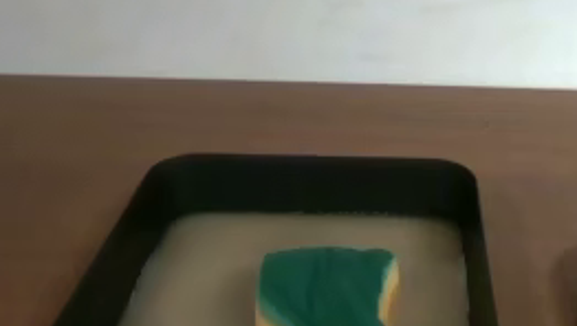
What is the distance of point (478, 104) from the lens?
58.1 centimetres

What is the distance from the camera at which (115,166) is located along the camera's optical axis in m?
0.523

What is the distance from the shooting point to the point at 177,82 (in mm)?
647

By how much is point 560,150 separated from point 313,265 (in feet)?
0.828

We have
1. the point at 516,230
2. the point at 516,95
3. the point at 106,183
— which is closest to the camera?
the point at 516,230

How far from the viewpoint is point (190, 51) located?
2.103 feet

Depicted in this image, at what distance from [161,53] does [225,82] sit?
6.0 cm

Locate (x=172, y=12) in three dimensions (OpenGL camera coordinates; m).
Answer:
(-0.095, 0.127, -0.627)

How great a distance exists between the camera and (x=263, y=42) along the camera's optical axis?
24.65 inches

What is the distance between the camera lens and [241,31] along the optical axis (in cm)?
62.5

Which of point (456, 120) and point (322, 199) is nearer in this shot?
point (322, 199)

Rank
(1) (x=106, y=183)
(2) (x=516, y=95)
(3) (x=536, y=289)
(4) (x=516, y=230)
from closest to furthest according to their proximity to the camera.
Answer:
(3) (x=536, y=289) → (4) (x=516, y=230) → (1) (x=106, y=183) → (2) (x=516, y=95)

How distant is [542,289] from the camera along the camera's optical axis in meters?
0.372

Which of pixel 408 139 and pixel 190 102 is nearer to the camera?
pixel 408 139

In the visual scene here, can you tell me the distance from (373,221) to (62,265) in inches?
7.05

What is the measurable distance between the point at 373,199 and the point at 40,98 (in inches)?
13.27

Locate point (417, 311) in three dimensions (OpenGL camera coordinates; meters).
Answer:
(0.066, -0.076, -0.360)

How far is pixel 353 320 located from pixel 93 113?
0.356 m

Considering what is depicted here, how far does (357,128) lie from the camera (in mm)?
552

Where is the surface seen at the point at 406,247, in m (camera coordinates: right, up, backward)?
(0.069, -0.049, -0.407)

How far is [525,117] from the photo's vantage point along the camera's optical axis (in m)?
0.556

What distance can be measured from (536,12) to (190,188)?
1.061 ft

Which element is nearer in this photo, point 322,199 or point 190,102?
point 322,199
